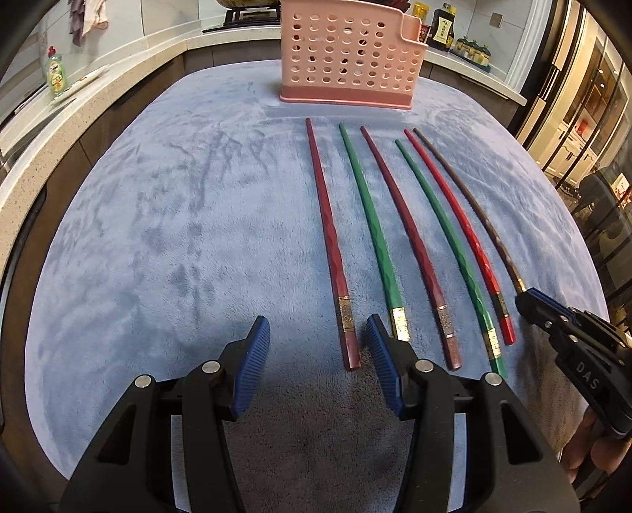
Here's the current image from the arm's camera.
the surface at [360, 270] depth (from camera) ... 0.145 meters
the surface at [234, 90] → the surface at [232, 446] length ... 0.398 meters
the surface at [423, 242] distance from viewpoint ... 0.158 meters
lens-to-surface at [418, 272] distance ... 0.146 meters
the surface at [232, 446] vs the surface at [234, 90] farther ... The surface at [234, 90]
